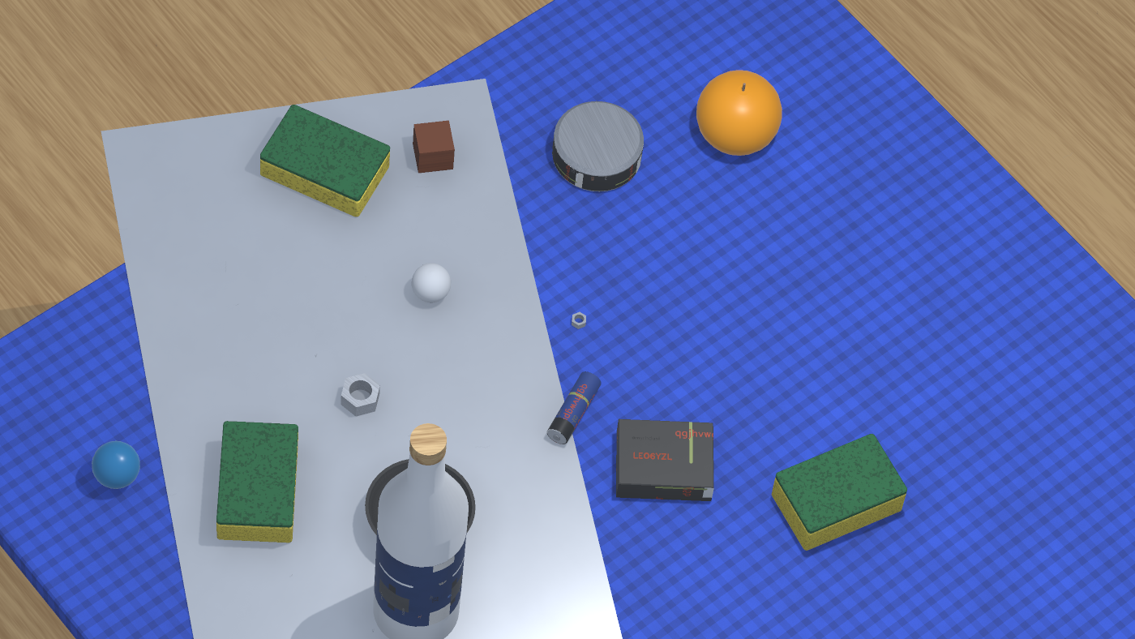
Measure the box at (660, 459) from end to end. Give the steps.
Actual size ≈ 8.7 cm
Opposite edges: (616, 458), (712, 462)
Size in pixels = √((712 − 616)² + (462 − 458)²) = 96 px
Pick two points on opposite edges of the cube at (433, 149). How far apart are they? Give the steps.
Actual size ≈ 4.5 cm
Opposite edges: (431, 123), (436, 170)
Size in pixels = √((436 − 431)² + (170 − 123)²) = 47 px
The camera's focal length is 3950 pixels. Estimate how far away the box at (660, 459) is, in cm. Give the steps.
Distance from the camera = focal length × actual size ÷ size in pixels = 3950 × 8.7 ÷ 96 = 358.0 cm
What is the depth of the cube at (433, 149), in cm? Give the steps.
Distance from the camera = focal length × actual size ÷ size in pixels = 3950 × 4.5 ÷ 47 = 378.2 cm
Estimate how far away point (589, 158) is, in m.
3.708
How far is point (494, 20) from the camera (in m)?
4.576
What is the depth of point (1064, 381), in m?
3.655
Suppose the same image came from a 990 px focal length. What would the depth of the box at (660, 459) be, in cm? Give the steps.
Distance from the camera = focal length × actual size ÷ size in pixels = 990 × 8.7 ÷ 96 = 89.7 cm
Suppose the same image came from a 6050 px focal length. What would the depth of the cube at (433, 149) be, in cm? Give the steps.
Distance from the camera = focal length × actual size ÷ size in pixels = 6050 × 4.5 ÷ 47 = 579.3 cm
